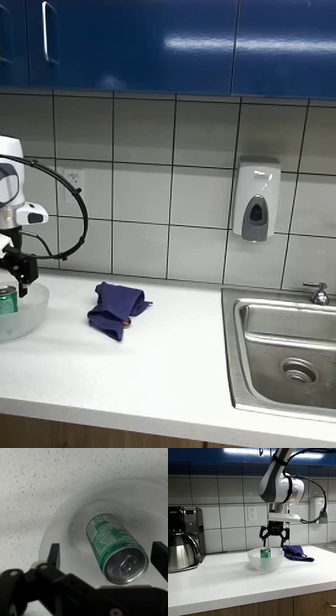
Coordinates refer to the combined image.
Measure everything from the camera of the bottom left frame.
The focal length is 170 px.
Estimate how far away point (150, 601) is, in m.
0.084
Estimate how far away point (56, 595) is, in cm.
9.5
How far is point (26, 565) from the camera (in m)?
0.304
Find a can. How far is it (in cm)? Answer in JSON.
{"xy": [109, 536], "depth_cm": 21.1}
